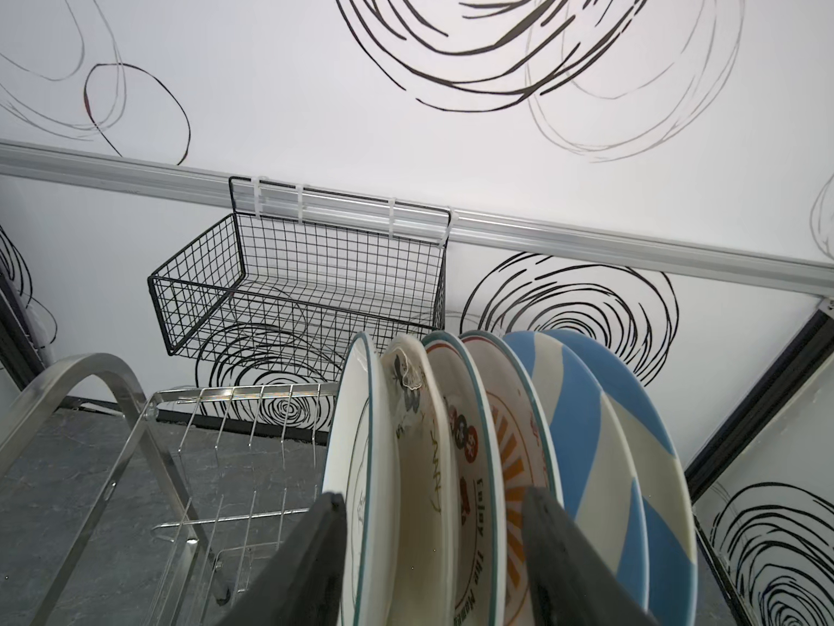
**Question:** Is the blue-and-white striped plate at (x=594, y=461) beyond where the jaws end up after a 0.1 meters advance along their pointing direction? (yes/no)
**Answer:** No

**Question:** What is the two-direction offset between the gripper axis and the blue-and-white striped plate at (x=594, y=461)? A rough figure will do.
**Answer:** Right by 0.08 meters and down by 0.06 meters

